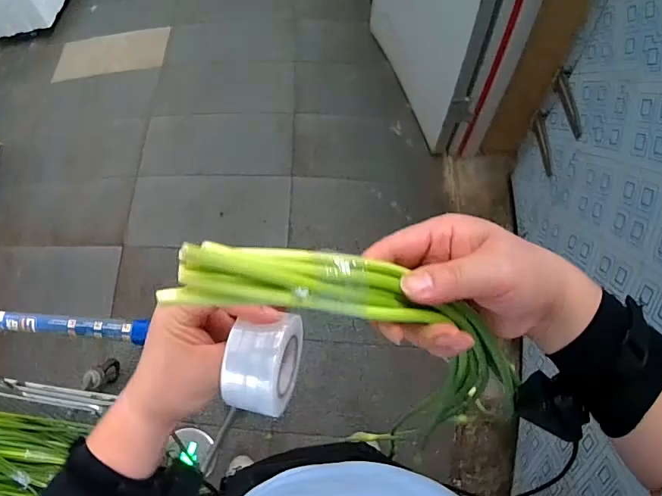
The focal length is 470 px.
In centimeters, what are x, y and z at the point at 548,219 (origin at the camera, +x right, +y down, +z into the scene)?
(70.7, -10.9, 139.6)

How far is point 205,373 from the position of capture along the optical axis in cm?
30.3

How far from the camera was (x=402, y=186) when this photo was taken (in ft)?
5.834

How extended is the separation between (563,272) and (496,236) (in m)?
0.059

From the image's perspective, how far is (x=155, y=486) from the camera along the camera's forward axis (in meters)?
0.333

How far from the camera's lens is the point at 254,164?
1770 millimetres

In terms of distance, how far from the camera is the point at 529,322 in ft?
0.958

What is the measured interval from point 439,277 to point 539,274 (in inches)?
2.77

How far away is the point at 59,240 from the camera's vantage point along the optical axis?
1.602 m

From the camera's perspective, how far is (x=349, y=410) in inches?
57.83

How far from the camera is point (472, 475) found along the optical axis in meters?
1.405

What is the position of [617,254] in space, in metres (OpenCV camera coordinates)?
(0.695, -0.013, 0.970)

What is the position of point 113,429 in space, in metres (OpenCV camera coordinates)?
(-0.157, 0.135, 0.300)

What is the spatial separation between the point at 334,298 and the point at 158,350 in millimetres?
140

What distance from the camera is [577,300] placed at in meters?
0.287
